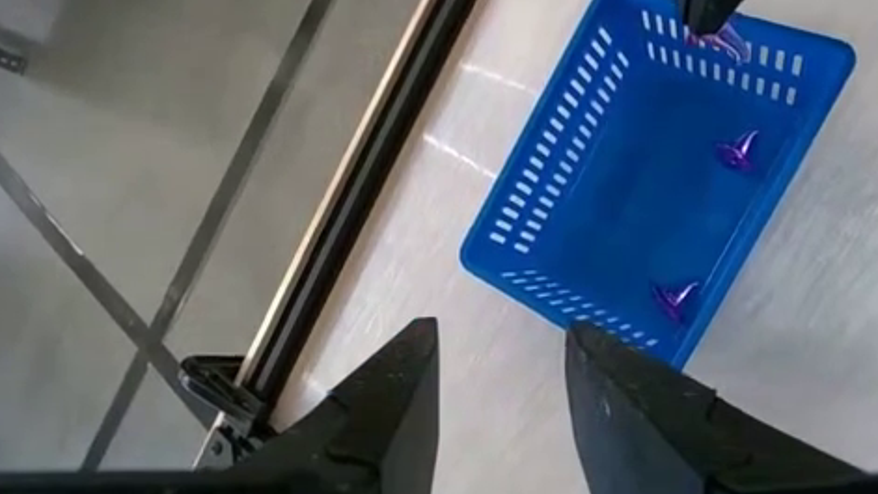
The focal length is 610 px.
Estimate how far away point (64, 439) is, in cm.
185.5
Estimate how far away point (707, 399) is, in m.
0.074
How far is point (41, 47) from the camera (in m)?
2.302
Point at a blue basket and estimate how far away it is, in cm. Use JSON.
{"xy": [619, 217], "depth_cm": 31.7}
